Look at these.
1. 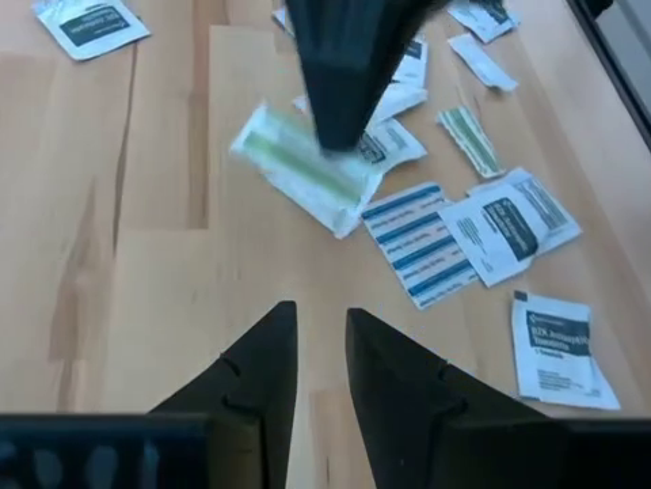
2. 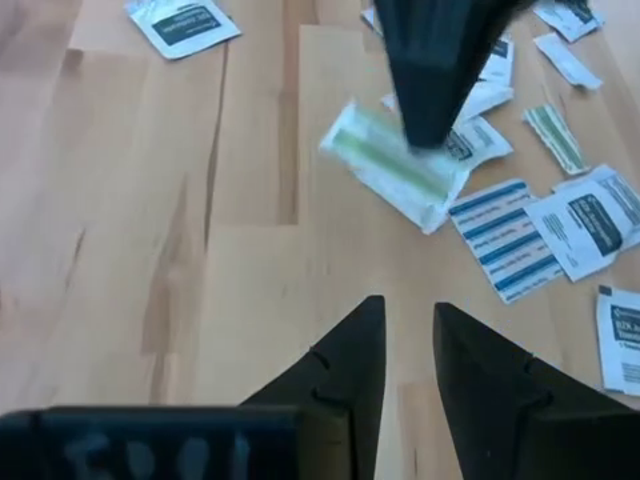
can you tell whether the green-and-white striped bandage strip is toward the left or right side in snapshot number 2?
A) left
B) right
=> B)
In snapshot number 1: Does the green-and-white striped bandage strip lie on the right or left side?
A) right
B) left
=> A)
